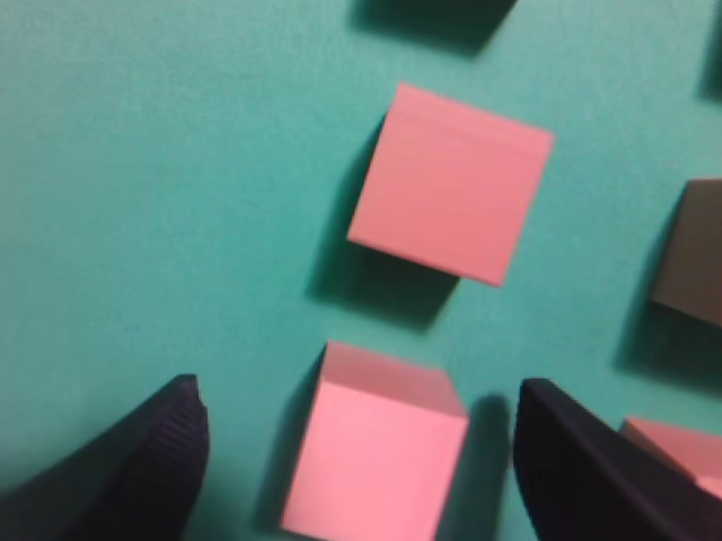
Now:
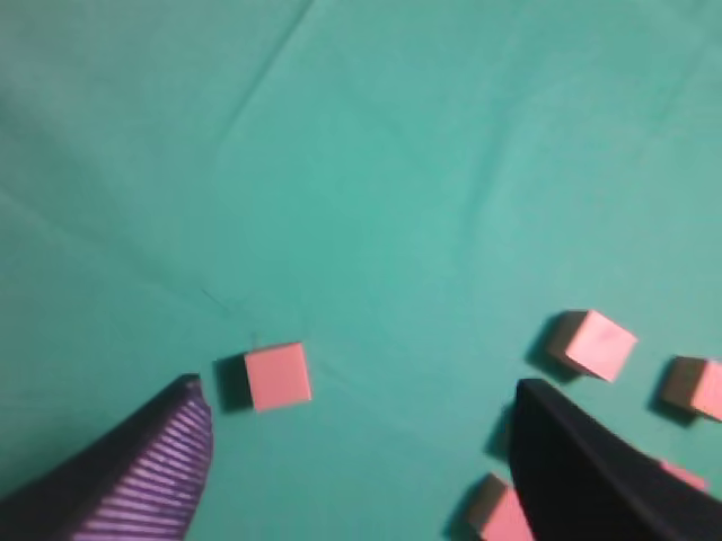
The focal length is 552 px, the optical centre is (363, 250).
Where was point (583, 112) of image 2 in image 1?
out of view
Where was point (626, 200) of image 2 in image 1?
out of view
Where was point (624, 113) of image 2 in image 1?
out of view
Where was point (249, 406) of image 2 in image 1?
out of view
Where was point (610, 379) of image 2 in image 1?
out of view
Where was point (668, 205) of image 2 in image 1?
out of view
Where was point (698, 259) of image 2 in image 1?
out of view
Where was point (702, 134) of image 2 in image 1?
out of view
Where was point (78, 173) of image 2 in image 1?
out of view
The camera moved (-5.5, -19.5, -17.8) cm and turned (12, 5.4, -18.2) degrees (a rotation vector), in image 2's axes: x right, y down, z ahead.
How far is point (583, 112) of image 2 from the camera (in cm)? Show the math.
In image 1: out of view, so can't triangulate
Depth ≈ 35.1 cm
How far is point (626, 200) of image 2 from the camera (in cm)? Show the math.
In image 1: out of view, so can't triangulate
Depth ≈ 35.0 cm
